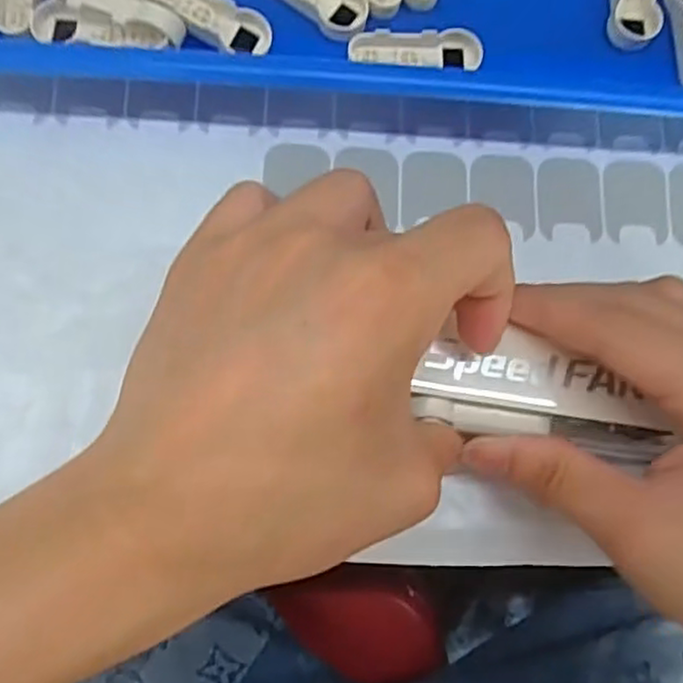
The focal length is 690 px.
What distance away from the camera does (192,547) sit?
0.147 meters

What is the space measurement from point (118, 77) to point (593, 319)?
0.637 ft

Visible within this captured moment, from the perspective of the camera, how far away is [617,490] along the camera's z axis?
197 millimetres

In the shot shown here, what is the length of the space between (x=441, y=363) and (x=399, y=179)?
0.087 metres

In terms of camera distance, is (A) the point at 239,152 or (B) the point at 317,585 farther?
(B) the point at 317,585

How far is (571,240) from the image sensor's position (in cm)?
26.3

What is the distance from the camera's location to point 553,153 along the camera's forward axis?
0.885 feet

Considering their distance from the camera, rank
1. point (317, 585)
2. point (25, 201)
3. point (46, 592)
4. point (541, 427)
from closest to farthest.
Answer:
point (46, 592), point (541, 427), point (25, 201), point (317, 585)

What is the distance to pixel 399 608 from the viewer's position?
50.1 cm

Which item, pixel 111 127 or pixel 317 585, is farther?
pixel 317 585

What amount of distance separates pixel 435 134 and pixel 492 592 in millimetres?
466

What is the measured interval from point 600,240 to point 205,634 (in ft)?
1.016

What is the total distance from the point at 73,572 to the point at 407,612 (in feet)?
1.312

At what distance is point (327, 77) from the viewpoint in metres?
0.267

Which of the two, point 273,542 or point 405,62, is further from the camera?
point 405,62

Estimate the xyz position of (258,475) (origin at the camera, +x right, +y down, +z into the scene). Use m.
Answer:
(-0.018, 0.029, 0.150)

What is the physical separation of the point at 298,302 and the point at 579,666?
0.347m

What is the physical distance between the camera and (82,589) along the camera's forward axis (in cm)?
14.2

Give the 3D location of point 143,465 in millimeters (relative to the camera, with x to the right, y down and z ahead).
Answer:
(-44, 28, 155)

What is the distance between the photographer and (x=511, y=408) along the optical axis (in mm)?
216

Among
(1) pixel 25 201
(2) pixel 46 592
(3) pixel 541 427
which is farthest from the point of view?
(1) pixel 25 201

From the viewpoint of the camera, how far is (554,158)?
10.60 inches

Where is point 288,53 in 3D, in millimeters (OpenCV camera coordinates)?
(-20, -111, 266)
